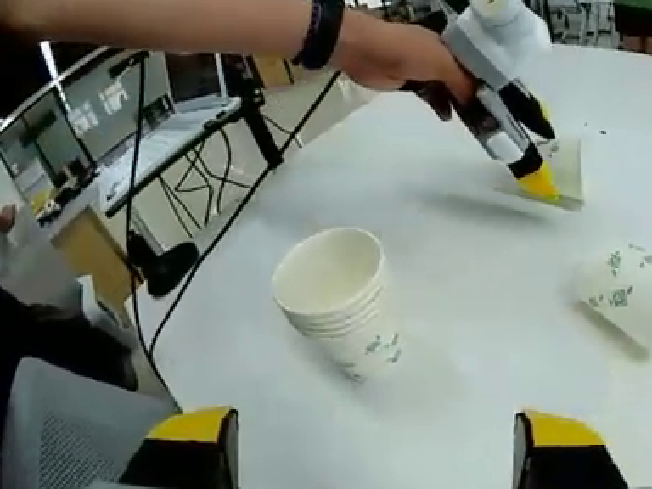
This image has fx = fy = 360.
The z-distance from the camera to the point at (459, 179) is 42.1 centimeters.
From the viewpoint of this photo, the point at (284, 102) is 381.2 centimeters away.
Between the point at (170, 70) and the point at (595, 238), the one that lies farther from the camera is the point at (170, 70).
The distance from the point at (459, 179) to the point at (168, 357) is 41.6 centimeters.
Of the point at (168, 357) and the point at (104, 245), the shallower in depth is the point at (168, 357).
